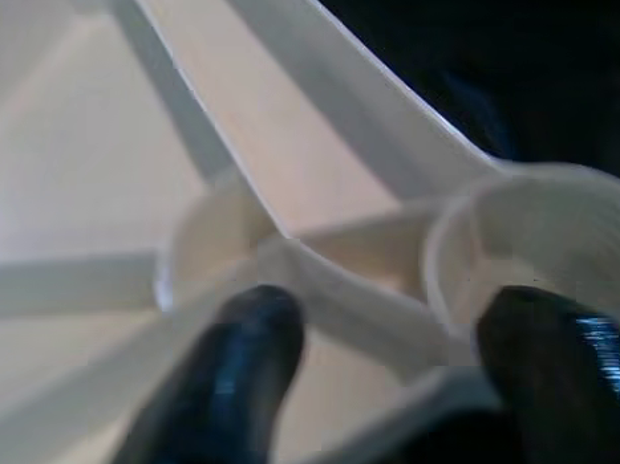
**Estimate the camera's range to the socket at (556, 275). Round it.**
11 cm

**Let me know the depth of the spot at (316, 257). Round it.**
13 cm

**How far away from the viewer does the spot at (478, 153) sit? Round it.**
12 cm

**Estimate, in the real 3D scene, the distance from the spot at (316, 257) to the socket at (556, 275). Round it.**
5 cm

**What distance separates the spot at (45, 446) from the spot at (234, 320)? Round it.**
8 cm

